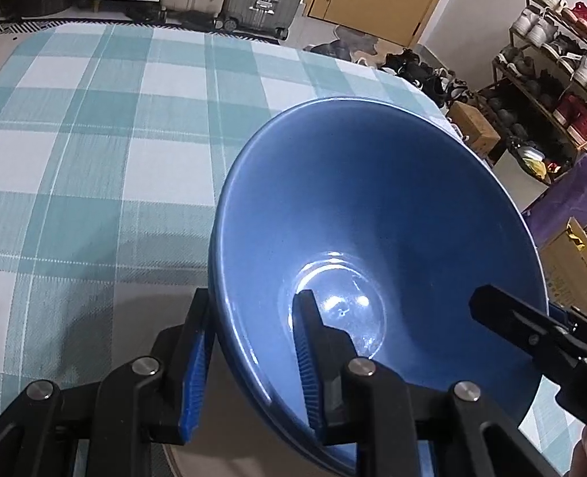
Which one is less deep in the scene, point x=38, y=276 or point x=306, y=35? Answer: Depth-wise, of point x=38, y=276 and point x=306, y=35, the nearer is point x=38, y=276.
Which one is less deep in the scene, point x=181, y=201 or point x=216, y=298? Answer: Depth-wise, of point x=181, y=201 and point x=216, y=298, the nearer is point x=216, y=298.
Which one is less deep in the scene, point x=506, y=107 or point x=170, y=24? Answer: Depth-wise, of point x=506, y=107 and point x=170, y=24, the nearer is point x=170, y=24.
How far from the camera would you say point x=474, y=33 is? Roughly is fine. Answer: In this image, the depth of point x=474, y=33 is roughly 226 centimeters.
